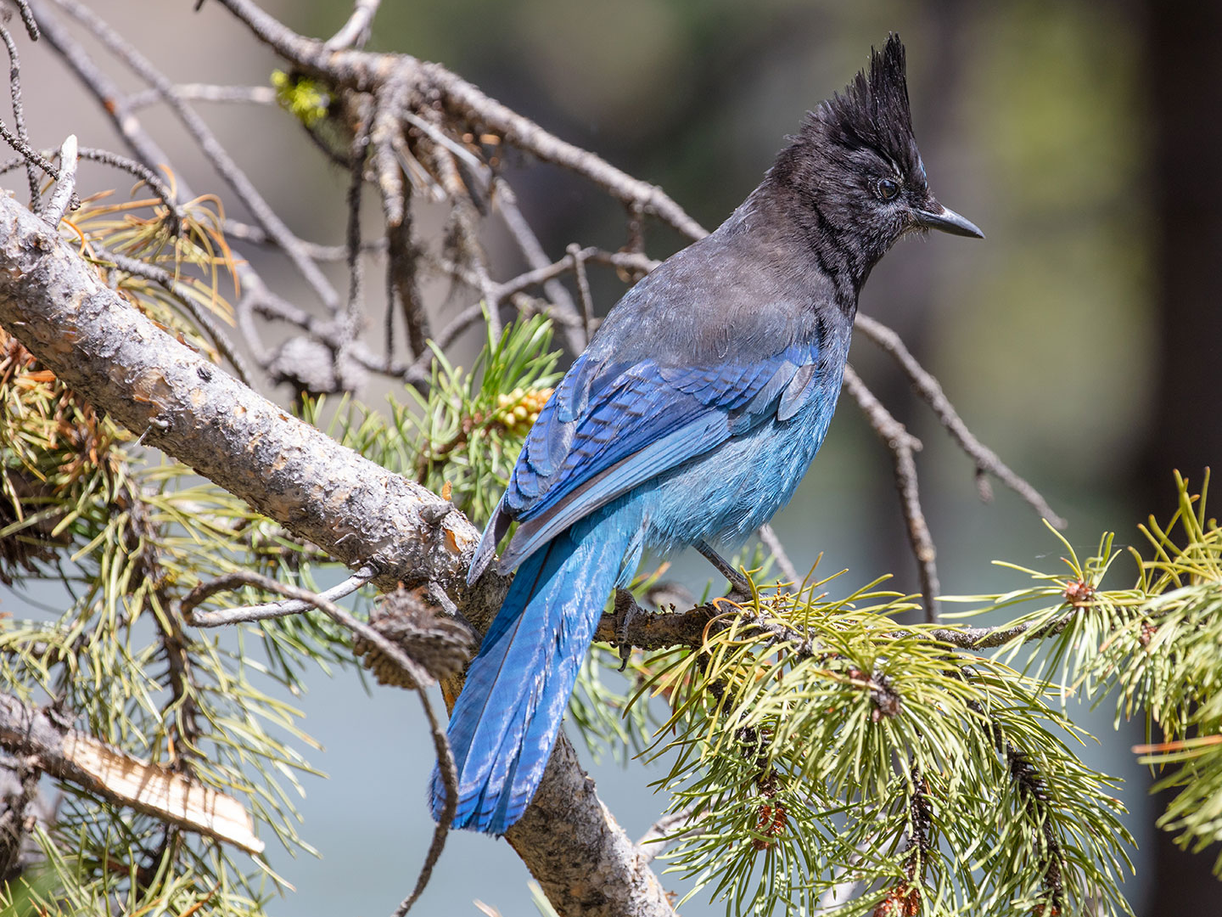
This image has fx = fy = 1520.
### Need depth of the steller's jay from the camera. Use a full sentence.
From where the picture was taken, the steller's jay is about 48.9 cm away.

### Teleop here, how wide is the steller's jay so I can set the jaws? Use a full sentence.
For the steller's jay, the width is 8.3 cm.

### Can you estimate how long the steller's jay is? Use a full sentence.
The true length of the steller's jay, not its pixel size, is 29.5 cm.

